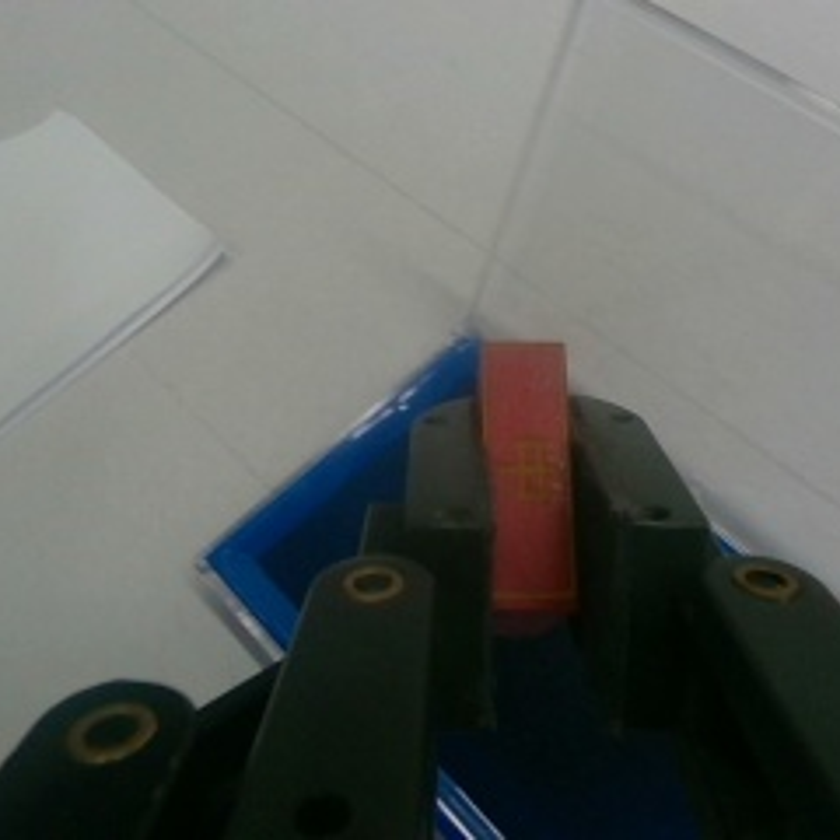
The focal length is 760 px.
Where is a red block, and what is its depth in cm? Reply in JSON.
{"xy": [526, 474], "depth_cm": 9.5}
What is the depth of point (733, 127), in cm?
24.1
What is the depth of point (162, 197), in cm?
23.5
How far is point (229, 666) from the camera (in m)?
0.170
